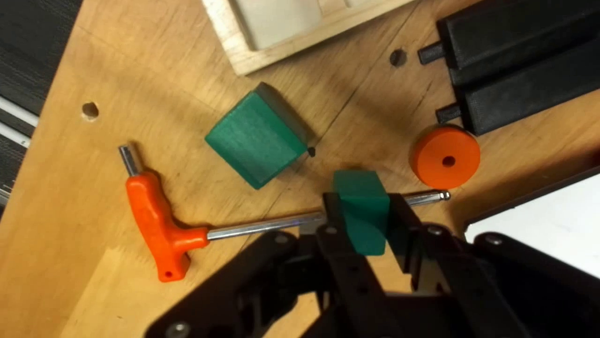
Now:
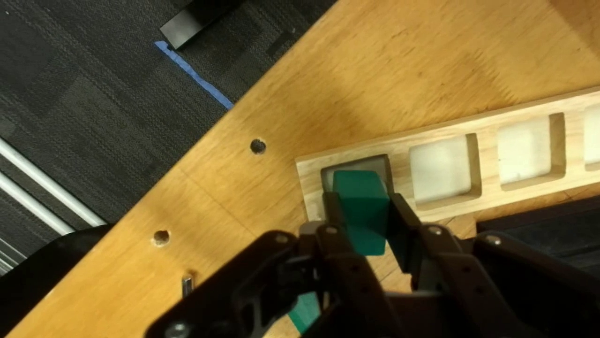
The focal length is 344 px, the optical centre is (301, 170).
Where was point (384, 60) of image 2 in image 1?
out of view
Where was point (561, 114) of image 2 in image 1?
out of view
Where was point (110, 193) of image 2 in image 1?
hidden
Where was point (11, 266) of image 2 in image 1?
hidden
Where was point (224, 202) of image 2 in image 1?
[138, 56]
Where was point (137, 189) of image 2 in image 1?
hidden
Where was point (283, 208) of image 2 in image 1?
[202, 51]
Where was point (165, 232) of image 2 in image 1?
[91, 104]
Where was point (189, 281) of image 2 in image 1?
[128, 150]
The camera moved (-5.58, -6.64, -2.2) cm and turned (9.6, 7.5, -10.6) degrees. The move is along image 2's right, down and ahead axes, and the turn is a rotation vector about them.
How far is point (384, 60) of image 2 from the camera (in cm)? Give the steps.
Match in image 1: out of view, so can't triangulate
Estimated depth ~ 19.0 cm
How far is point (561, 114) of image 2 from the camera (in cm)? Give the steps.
Match in image 1: out of view, so can't triangulate
Estimated depth ~ 19.5 cm
